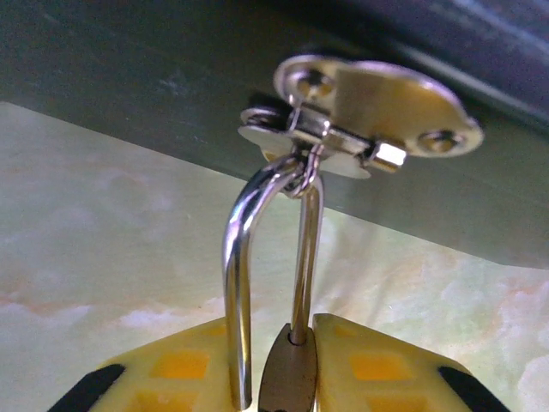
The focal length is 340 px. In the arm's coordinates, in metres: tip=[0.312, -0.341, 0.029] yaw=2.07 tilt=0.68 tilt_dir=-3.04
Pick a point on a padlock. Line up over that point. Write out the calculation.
Padlock: at (289, 378)
Spot straight below the gripper: (278, 311)
Offset right in the picture ≈ -0.004 m
Offset up in the picture ≈ -0.011 m
Picture right, in the arm's axes = (cos(yaw), sin(yaw)) = (cos(2.07), sin(2.07)) = (-0.479, 0.878)
Picture up, in the arm's axes = (-sin(yaw), cos(yaw)) = (-0.878, -0.479)
Move = offset right × picture right + offset up × picture up = -0.004 × (-0.479, 0.878) + (-0.011) × (-0.878, -0.479) = (0.012, 0.002) m
Target = tip + move = (0.312, -0.341) + (0.012, 0.002) = (0.324, -0.339) m
Distance to move = √(0.012² + 0.002²) = 0.012 m
Lined up already (within 0.02 m)? 0.012 < 0.02, so yes
